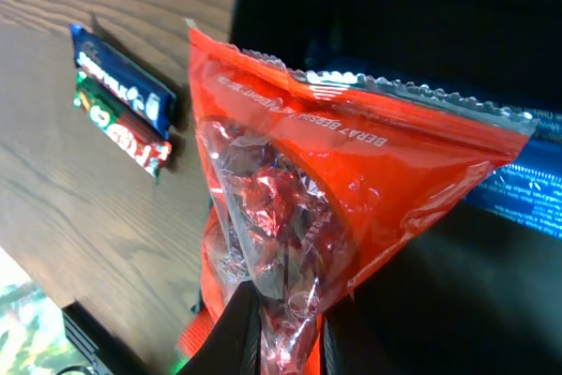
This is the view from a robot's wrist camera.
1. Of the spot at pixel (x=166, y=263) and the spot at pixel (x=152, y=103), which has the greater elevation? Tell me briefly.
It's the spot at pixel (x=152, y=103).
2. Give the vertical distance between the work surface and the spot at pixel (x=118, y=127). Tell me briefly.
It's 2.0 centimeters up.
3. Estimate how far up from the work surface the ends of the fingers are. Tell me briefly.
The tips are 11.4 centimeters up.
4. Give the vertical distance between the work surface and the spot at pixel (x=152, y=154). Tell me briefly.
Its height is 1.8 centimeters.
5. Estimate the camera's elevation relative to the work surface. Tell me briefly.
It's 17.9 centimeters up.
